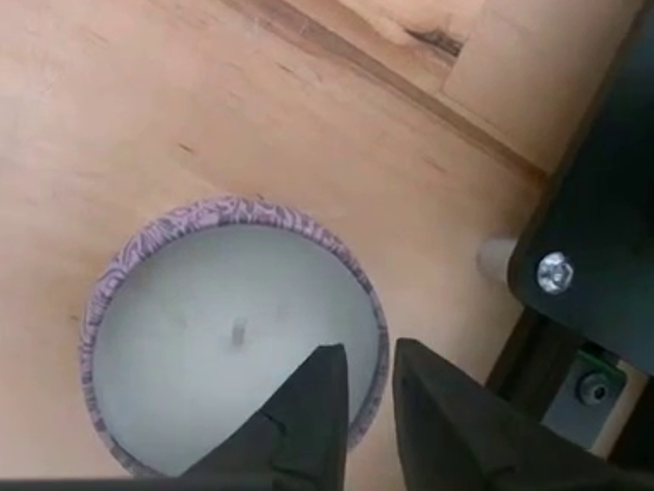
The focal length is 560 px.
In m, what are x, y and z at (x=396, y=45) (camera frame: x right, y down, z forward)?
(0.017, -0.050, 0.141)

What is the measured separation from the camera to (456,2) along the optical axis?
14.4 cm

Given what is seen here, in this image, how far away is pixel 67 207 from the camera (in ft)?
0.419

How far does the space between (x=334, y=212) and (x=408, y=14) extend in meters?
0.052

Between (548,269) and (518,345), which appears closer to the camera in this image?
(548,269)

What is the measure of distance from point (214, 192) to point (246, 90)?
0.025 metres

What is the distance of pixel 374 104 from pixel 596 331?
0.257 feet

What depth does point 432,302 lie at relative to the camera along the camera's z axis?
0.501 ft

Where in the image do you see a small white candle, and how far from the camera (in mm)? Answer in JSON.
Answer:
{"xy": [234, 354], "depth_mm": 140}

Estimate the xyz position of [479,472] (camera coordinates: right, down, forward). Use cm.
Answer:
(1.7, 2.6, 6.3)

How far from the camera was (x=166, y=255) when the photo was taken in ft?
0.445

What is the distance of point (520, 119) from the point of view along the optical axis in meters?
0.152

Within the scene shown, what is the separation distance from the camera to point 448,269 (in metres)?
0.153

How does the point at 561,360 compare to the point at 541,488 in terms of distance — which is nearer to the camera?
the point at 541,488

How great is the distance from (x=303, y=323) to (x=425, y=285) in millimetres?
35

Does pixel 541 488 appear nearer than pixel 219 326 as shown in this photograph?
Yes

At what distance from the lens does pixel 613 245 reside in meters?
0.134

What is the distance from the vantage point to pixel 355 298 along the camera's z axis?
0.147m
